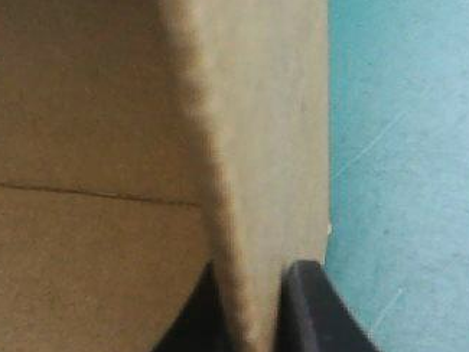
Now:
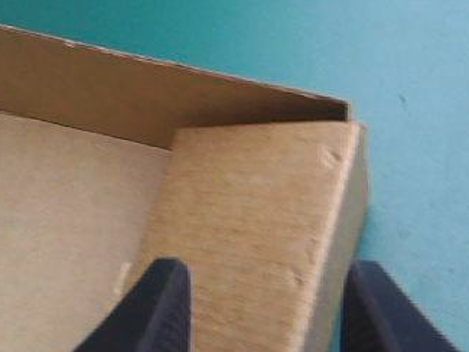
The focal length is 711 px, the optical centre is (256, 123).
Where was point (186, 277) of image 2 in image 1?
on the gripper
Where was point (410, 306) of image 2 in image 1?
on the gripper
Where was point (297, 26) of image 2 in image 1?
out of view
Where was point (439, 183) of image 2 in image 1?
out of view
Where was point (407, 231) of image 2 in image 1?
out of view
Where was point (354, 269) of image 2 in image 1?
on the gripper
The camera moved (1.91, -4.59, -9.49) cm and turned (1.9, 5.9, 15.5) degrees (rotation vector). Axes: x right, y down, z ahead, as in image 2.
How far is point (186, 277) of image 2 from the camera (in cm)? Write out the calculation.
Same point in image 1: it moves with the camera, so can't triangulate
Depth by eye ~ 11.4 cm
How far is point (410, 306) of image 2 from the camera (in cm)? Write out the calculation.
Same point in image 1: it moves with the camera, so can't triangulate
Depth by eye ~ 9.9 cm
